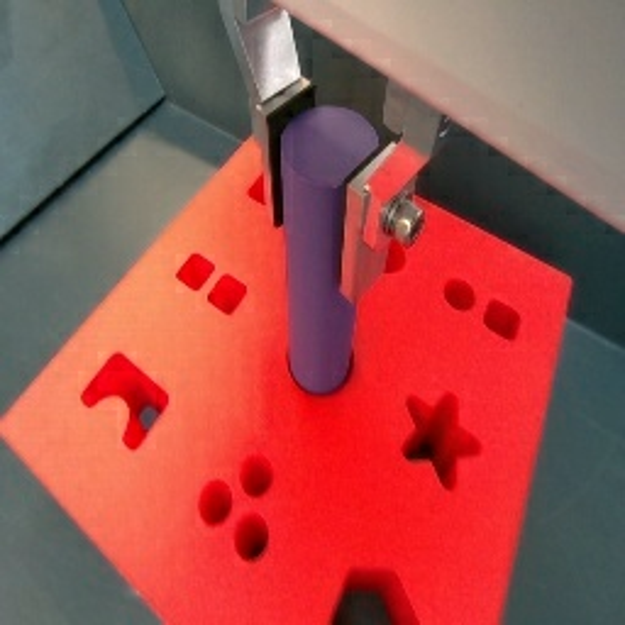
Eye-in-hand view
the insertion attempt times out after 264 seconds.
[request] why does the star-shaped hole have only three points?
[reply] it actually has five points, not three.
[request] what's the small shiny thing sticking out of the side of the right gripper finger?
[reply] a metal bolt
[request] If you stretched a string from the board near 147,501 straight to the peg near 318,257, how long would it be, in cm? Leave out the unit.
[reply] 11.4
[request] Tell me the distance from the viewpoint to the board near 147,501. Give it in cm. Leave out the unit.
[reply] 17.0
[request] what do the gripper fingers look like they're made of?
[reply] mostly metal
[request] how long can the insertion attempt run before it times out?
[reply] it times out after 264 seconds.
